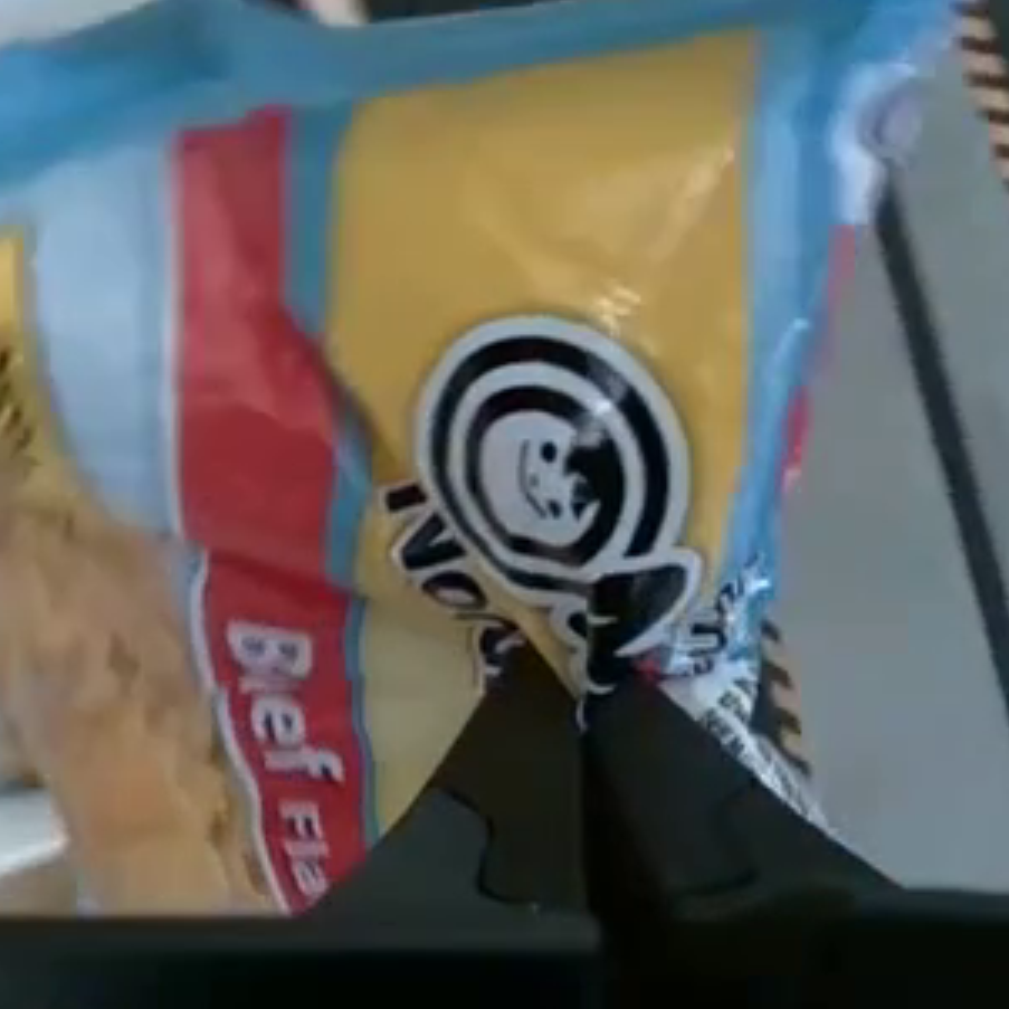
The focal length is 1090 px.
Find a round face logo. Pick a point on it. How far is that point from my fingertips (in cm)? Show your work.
Where the fingertips would meet: at (546, 699), depth ≈ 10.9 cm
Round face logo: at (548, 437), depth ≈ 8.8 cm
Forward = object depth − fingertip depth = 8.8 − 10.9 = -2.1 cm
Right of the fingertips ≈ -0.2 cm
Down from the fingertips ≈ -2.5 cm
Straight-line distance = √(forward² + right² + down²) = √((-2.1)² + (-0.2)² + (-2.5)²) = 3.3 cm
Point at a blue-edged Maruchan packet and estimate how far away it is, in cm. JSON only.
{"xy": [316, 316], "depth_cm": 9.2}
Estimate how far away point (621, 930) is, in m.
0.07
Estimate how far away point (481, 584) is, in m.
0.10
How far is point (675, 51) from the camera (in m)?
0.08
